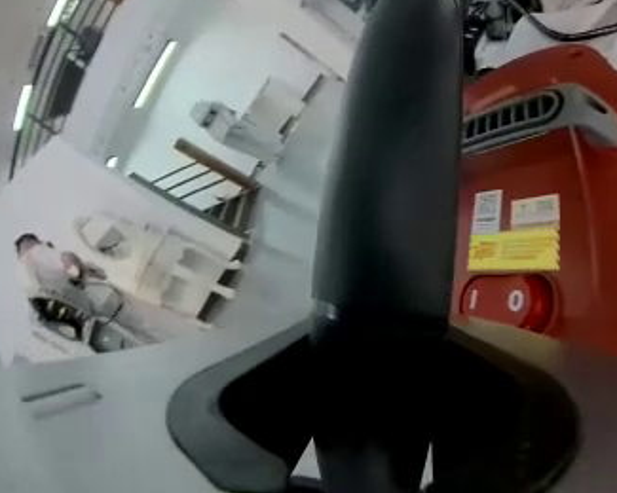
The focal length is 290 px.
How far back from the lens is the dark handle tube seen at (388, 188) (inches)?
approx. 3 inches
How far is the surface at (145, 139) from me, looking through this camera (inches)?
approx. 156 inches
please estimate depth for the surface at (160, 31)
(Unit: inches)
approx. 128 inches
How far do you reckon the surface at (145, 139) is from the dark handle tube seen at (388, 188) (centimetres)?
approx. 482 centimetres
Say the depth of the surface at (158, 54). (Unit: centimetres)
approx. 340 centimetres
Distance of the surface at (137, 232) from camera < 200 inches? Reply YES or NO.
YES
